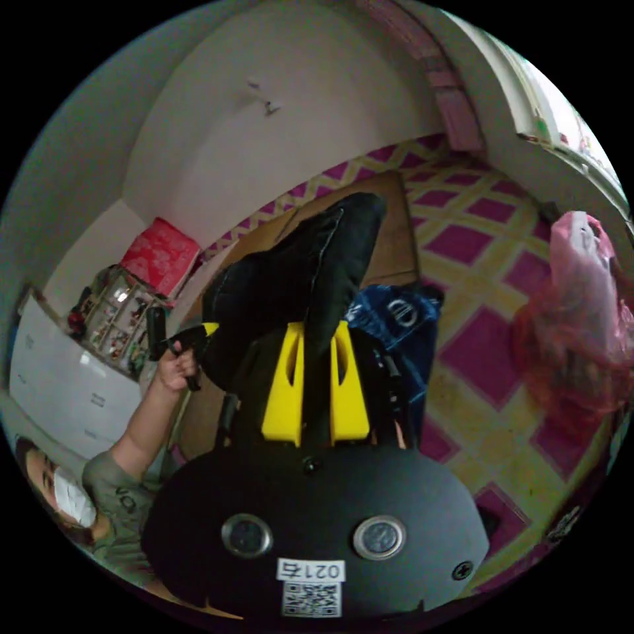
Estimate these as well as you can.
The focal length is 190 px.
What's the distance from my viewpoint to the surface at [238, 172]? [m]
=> The surface at [238, 172] sits about 1.296 m away.
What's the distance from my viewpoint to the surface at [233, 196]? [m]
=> The surface at [233, 196] sits about 1.531 m away.
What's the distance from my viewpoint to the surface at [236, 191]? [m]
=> The surface at [236, 191] sits about 1.483 m away.
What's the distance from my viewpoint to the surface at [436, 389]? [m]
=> The surface at [436, 389] sits about 0.260 m away.
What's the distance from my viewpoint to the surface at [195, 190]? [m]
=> The surface at [195, 190] sits about 1.493 m away.
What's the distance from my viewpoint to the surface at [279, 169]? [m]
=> The surface at [279, 169] sits about 1.234 m away.
